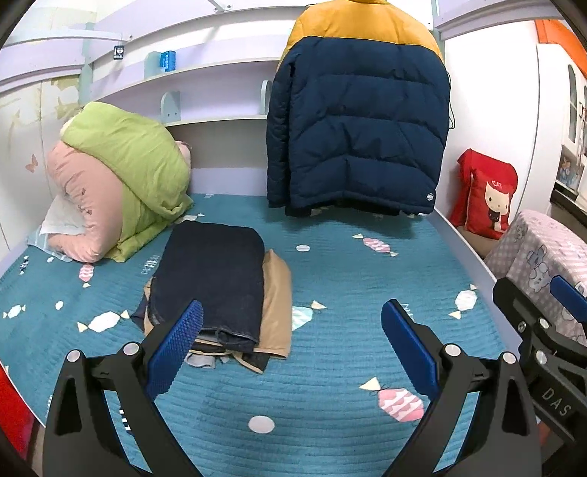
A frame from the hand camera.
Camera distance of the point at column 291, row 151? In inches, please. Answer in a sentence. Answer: The point at column 291, row 151 is at a depth of 25 inches.
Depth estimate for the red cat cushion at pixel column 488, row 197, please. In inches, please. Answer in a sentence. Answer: The red cat cushion at pixel column 488, row 197 is at a depth of 33 inches.
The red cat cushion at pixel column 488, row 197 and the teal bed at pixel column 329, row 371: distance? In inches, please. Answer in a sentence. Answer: Measured point to point, the red cat cushion at pixel column 488, row 197 and the teal bed at pixel column 329, row 371 are 43 inches apart.
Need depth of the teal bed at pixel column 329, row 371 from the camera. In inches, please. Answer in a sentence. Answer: The estimated depth of the teal bed at pixel column 329, row 371 from the camera is 16 inches.
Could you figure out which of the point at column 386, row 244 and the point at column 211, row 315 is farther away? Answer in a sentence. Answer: Seen from the camera, of the point at column 386, row 244 and the point at column 211, row 315 the further one is the point at column 386, row 244.
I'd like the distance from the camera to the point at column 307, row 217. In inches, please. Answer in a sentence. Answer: The camera sees the point at column 307, row 217 at a depth of 37 inches.
